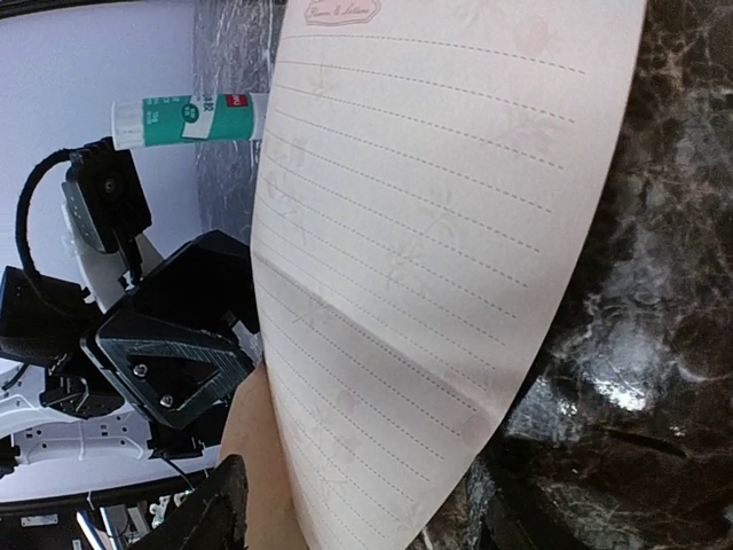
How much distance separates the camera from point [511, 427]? 8.8 cm
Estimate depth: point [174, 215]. 64.7 cm
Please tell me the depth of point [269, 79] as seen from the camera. 21.4 cm
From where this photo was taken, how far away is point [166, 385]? 17.5 cm
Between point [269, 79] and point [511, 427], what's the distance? 22.0 cm
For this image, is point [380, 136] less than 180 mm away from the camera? Yes
